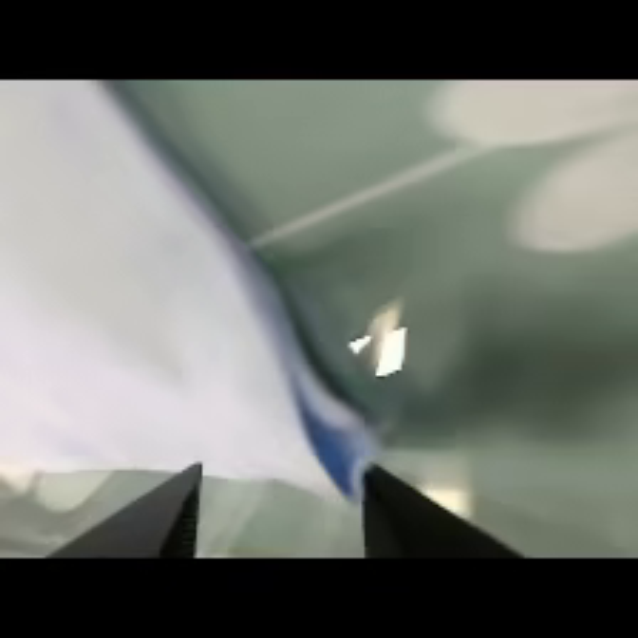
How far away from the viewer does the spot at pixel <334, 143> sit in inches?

Looks like 4.8in.

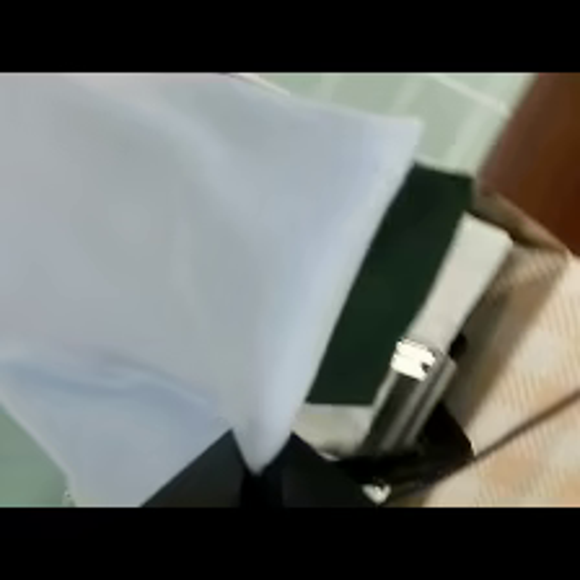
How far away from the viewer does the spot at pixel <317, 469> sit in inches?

Looks like 5.9in.

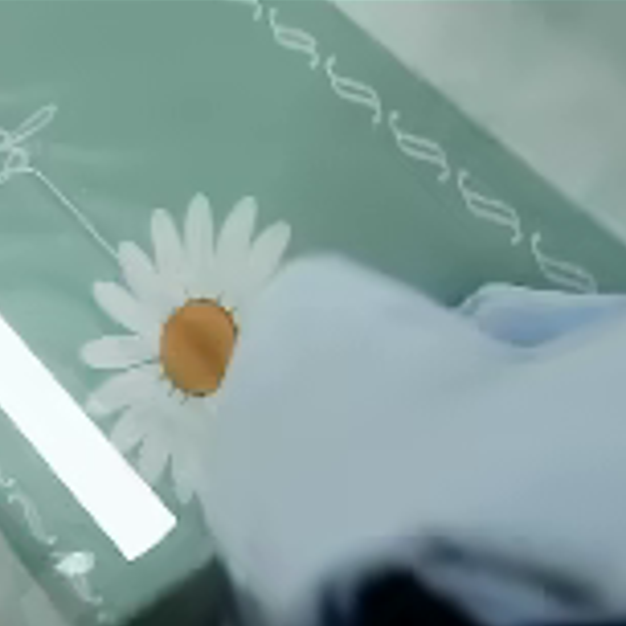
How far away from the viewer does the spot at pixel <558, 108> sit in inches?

Looks like 11.7in.

